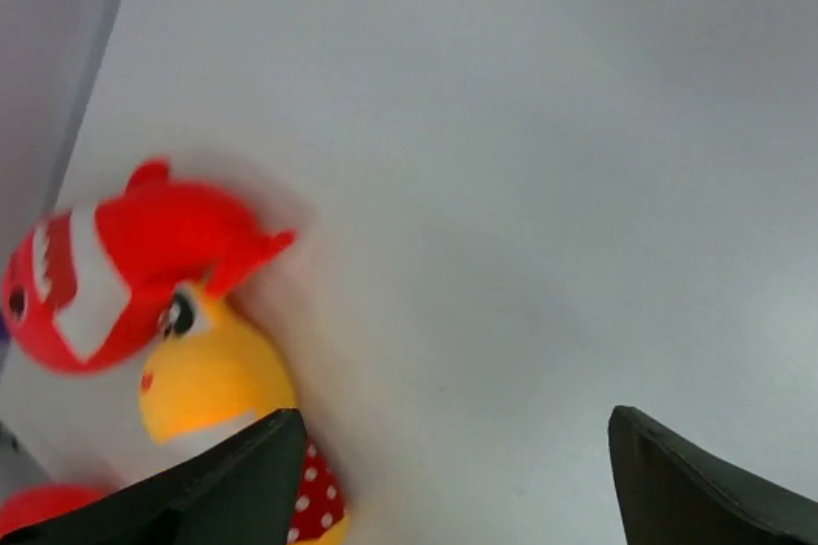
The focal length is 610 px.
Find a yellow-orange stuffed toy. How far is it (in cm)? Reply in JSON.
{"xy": [216, 376], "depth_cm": 36.2}
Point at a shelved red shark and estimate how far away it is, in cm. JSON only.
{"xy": [92, 278], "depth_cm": 37.8}
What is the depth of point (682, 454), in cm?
10.8
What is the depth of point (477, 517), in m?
0.389
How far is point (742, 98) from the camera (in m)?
0.279
